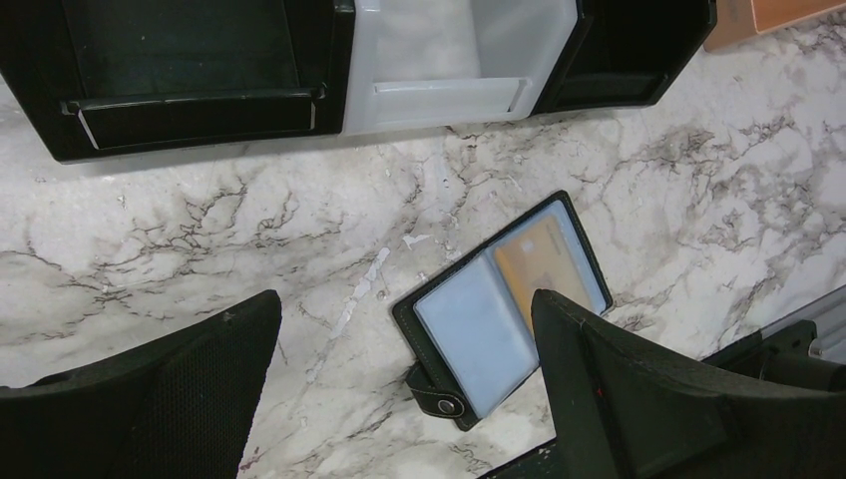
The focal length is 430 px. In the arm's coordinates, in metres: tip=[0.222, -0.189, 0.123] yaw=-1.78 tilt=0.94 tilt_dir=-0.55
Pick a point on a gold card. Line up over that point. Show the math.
Gold card: pixel (533, 258)
Going straight down, the gripper lands at: (329, 274)
Offset right in the image ≈ 0.141 m
Offset up in the image ≈ 0.006 m
Image right, in the arm's axes = (cos(yaw), sin(yaw)) = (cos(-1.78), sin(-1.78)) = (-0.208, -0.978)
Image up, in the arm's axes = (-sin(yaw), cos(yaw)) = (0.978, -0.208)
Move = offset right × image right + offset up × image up = 0.141 × (-0.208, -0.978) + 0.006 × (0.978, -0.208) = (-0.023, -0.139) m
New position = tip + move = (0.222, -0.189) + (-0.023, -0.139) = (0.199, -0.328) m
Distance to move = √((-0.023)² + (-0.139)²) = 0.141 m
Lined up before the move (within 0.02 m)? 0.141 ≥ 0.02, so no
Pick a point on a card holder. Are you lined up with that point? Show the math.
Card holder: pixel (462, 316)
Going straight down, the gripper lands at: (329, 274)
Offset right in the image ≈ 0.084 m
Offset up in the image ≈ -0.030 m
Image right, in the arm's axes = (cos(yaw), sin(yaw)) = (cos(-1.78), sin(-1.78)) = (-0.208, -0.978)
Image up, in the arm's axes = (-sin(yaw), cos(yaw)) = (0.978, -0.208)
Move = offset right × image right + offset up × image up = 0.084 × (-0.208, -0.978) + (-0.030) × (0.978, -0.208) = (-0.047, -0.076) m
New position = tip + move = (0.222, -0.189) + (-0.047, -0.076) = (0.175, -0.265) m
Distance to move = √((-0.047)² + (-0.076)²) = 0.089 m
Lined up (within 0.02 m)? 0.089 ≥ 0.02, so no
